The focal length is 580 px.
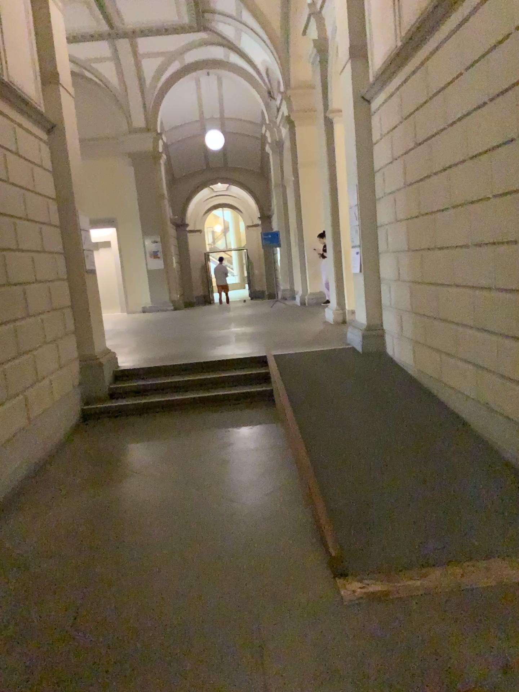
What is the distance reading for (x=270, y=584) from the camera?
266cm

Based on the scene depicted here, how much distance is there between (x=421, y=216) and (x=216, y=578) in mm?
3329

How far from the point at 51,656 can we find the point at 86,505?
4.97 feet

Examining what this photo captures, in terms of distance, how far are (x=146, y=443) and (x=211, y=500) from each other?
1468 mm

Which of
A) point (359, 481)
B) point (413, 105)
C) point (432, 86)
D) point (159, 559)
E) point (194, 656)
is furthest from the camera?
point (413, 105)

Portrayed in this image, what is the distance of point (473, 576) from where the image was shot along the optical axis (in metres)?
2.56

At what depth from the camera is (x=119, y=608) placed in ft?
8.44

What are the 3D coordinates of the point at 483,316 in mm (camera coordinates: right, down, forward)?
(1471, -182, 3789)

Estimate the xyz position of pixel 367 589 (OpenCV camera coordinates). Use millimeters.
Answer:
(470, 1076, 2523)

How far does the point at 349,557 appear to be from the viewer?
2.78 metres

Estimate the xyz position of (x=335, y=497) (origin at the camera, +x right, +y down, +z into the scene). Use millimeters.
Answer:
(433, 890, 3336)

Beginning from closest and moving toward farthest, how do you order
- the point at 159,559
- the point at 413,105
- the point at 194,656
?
the point at 194,656, the point at 159,559, the point at 413,105

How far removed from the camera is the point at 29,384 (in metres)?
4.66

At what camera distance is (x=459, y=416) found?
4340mm

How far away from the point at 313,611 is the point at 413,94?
4096mm

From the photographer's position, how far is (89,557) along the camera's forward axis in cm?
307

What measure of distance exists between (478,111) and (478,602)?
9.22ft

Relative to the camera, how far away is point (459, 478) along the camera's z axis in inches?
135

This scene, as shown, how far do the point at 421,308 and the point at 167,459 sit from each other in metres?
2.49

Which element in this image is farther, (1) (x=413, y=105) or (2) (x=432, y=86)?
(1) (x=413, y=105)

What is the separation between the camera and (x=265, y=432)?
4934 mm

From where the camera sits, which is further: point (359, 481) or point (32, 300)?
point (32, 300)

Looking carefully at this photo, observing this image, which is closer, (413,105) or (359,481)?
(359,481)
